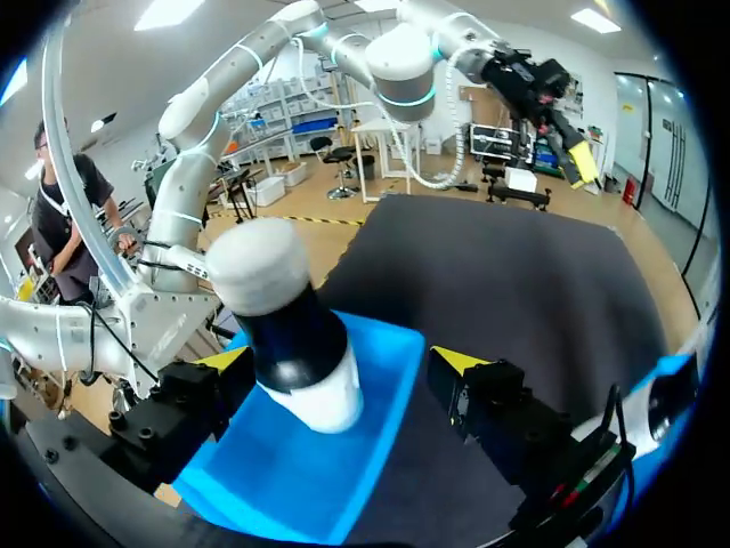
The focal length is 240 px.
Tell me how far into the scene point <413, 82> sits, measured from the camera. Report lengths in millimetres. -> Around 263 mm.
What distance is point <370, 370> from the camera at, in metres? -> Around 0.225 m.
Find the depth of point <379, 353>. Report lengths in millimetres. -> Around 214 mm.
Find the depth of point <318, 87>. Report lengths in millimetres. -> Around 3111 mm.
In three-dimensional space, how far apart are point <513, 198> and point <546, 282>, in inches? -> Around 82.1 in.
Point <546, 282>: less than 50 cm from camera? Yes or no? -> Yes.
